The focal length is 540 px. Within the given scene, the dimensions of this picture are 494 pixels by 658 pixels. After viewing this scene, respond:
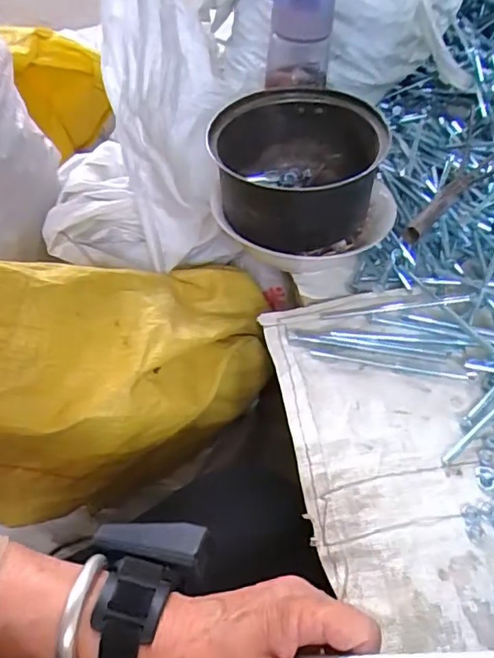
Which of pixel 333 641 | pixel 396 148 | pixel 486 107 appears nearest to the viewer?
pixel 333 641

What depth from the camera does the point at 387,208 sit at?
1.923ft

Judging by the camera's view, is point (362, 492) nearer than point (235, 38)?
Yes

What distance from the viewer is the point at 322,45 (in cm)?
65.4

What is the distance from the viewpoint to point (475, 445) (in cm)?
44.7

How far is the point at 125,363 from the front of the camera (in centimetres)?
49.8

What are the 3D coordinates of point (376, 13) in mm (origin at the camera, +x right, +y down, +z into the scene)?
(169, -411, 711)

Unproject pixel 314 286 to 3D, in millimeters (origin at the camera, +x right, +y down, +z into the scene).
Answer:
(75, -47, 603)

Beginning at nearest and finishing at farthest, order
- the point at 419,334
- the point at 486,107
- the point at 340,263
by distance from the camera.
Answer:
the point at 419,334 → the point at 340,263 → the point at 486,107

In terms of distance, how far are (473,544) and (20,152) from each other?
549 millimetres

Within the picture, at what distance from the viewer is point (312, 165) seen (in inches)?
25.76

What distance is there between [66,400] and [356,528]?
0.873 ft

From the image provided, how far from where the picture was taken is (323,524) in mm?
395

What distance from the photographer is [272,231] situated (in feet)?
1.76

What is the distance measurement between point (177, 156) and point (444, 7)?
561 millimetres

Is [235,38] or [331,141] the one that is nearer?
[331,141]

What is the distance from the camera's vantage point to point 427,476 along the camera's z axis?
1.377 feet

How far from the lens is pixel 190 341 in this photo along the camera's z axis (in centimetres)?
53.4

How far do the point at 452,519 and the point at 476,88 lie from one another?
28.84 inches

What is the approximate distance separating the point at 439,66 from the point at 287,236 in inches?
21.92

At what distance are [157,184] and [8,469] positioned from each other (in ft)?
1.10

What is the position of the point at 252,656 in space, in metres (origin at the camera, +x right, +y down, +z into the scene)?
(0.003, 0.162, 0.266)

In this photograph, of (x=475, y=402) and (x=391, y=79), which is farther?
(x=391, y=79)
